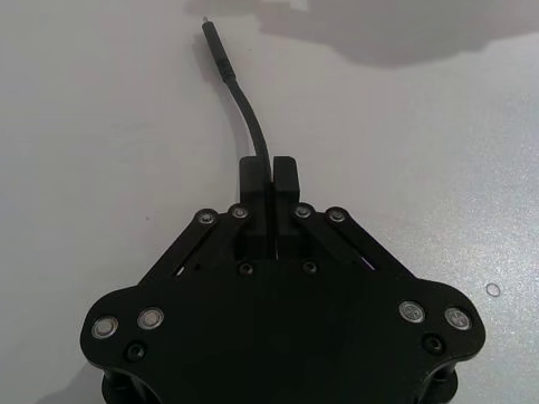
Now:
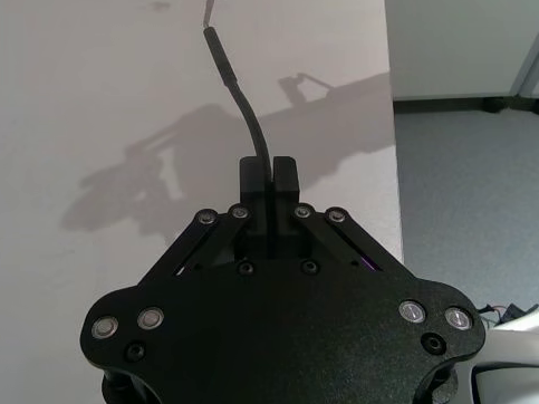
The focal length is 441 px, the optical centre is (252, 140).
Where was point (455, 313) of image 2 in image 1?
on the gripper
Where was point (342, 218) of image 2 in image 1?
on the gripper
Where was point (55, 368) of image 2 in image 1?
[123, 247]
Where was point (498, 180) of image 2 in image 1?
out of view
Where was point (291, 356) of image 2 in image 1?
on the gripper
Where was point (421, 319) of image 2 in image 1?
on the gripper
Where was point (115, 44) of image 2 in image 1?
out of view
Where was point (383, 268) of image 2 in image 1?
on the gripper
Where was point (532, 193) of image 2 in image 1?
out of view
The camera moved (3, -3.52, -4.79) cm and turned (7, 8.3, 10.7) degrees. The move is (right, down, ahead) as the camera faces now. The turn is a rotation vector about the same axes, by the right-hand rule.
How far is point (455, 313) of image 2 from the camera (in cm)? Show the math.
In image 1: it moves with the camera, so can't triangulate
Depth ~ 10.6 cm
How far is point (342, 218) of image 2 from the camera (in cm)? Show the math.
In image 1: it moves with the camera, so can't triangulate
Depth ~ 15.2 cm
